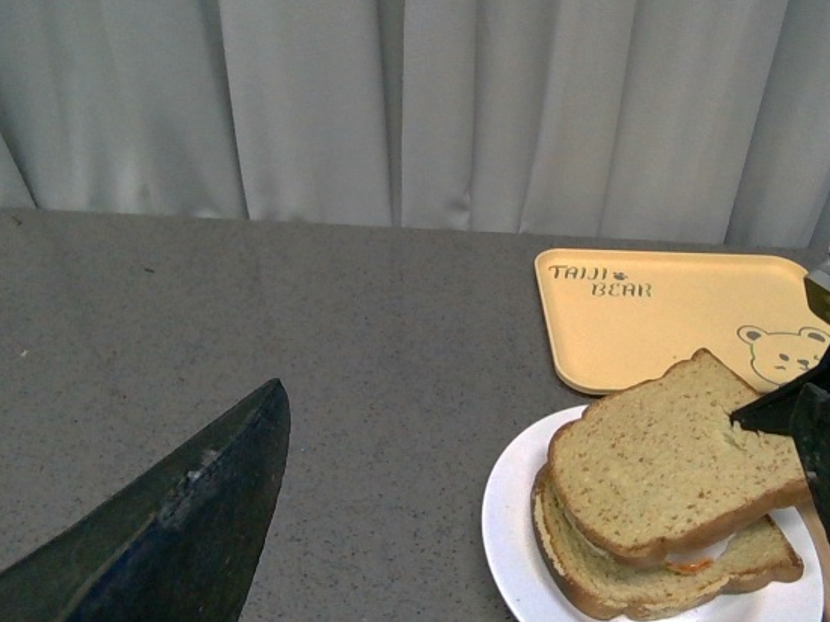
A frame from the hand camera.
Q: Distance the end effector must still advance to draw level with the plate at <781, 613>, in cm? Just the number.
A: 11.6
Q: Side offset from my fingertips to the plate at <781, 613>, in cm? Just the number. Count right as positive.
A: 15.5
